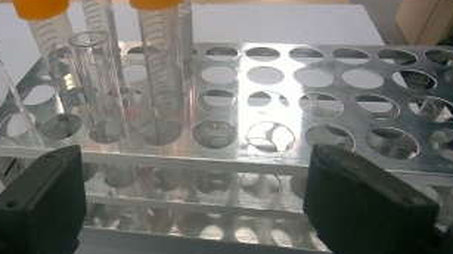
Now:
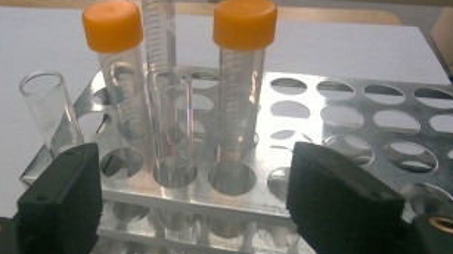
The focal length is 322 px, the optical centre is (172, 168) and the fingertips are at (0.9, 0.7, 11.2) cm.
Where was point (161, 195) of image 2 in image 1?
[101, 150]
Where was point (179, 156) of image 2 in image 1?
[114, 115]
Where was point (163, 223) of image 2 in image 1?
[110, 180]
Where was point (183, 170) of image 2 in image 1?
[118, 126]
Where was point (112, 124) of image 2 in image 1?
[55, 94]
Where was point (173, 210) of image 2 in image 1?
[118, 164]
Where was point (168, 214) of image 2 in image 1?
[111, 170]
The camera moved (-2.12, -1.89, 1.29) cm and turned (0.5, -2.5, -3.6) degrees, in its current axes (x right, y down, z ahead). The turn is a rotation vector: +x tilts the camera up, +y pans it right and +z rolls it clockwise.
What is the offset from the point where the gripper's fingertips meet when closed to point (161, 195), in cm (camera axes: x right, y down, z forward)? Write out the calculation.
In image 1: (101, 150)
Lens distortion: small
With the camera's turn undone = (101, 150) rotated by (-0.5, 2.5, 3.6) degrees = (117, 149)
Disparity in y = 149 - 195 = -46 px
Pixels from centre = 149 - 168 = -19 px
Depth = (focal length × move down - pixels from centre × move ahead) / disparity = (322 × (-1.89) - (-19) × 1.29) / (-46) = (-608.58 - (-24.51)) / (-46) = -584.07 / (-46) = 12.7 cm
Right of the camera = (x - centre x) × depth / focal length = (161 - 172) × 12.7 / 322 = -0.4 cm
Down from the camera = (y - centre y) × depth / focal length = (195 - 168) × 12.7 / 322 = 1.1 cm
Offset = (right, down, depth) - fingertips = (-0.4, 1.1, 12.7) - (0.9, 0.7, 11.2) = (-1.3, 0.4, 1.5) cm
Would closing now pinch that exact spot? maybe
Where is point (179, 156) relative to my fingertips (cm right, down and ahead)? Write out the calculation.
In image 1: (114, 115)
Lens distortion: small
With the camera's turn undone = (114, 115) rotated by (-0.5, 2.5, 3.6) degrees = (132, 115)
Disparity in x = 132 - 179 = -47 px
Pixels from centre = 132 - 172 = -40 px
Depth = (focal length × move right - pixels from centre × move ahead) / disparity = (322 × (-2.12) - (-40) × 1.29) / (-47) = (-682.64 - (-51.6)) / (-47) = -631.04 / (-47) = 13.4 cm
Right of the camera = (x - centre x) × depth / focal length = (179 - 172) × 13.4 / 322 = 0.3 cm
Down from the camera = (y - centre y) × depth / focal length = (156 - 168) × 13.4 / 322 = -0.5 cm
Offset = (right, down, depth) - fingertips = (0.3, -0.5, 13.4) - (0.9, 0.7, 11.2) = (-0.6, -1.2, 2.2) cm
Would closing now pinch that exact spot? no
